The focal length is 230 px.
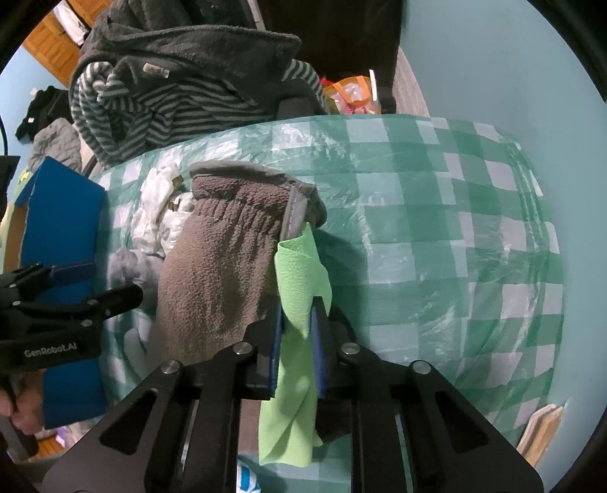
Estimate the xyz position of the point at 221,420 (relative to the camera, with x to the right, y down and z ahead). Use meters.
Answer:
(-0.019, 0.046, 0.047)

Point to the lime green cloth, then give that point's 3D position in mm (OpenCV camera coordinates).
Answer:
(300, 288), at (3, 20, 108)

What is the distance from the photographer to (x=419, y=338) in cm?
14.1

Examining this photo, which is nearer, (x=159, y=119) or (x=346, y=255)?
(x=346, y=255)

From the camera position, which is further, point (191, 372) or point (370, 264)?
point (370, 264)

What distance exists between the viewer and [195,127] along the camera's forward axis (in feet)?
1.319

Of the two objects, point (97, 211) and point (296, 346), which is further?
point (97, 211)

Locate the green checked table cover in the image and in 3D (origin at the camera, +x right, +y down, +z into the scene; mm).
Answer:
[436,235], at (110, -7, 156)

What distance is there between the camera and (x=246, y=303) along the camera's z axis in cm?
12.1

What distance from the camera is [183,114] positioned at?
1.247 feet

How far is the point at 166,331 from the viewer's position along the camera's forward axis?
0.358 feet

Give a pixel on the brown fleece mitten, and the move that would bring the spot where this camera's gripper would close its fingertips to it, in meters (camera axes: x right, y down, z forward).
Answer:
(216,273), offset (-0.040, -0.022, -0.015)

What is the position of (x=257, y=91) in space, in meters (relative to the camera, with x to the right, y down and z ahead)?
(-0.058, -0.245, 0.311)

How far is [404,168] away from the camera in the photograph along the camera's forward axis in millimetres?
173

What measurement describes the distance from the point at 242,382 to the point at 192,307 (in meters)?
0.061

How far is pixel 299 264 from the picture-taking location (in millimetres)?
108

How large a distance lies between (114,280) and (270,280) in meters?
0.145

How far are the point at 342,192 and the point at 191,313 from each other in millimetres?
138

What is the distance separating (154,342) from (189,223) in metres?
0.074

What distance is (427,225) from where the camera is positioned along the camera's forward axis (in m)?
0.159
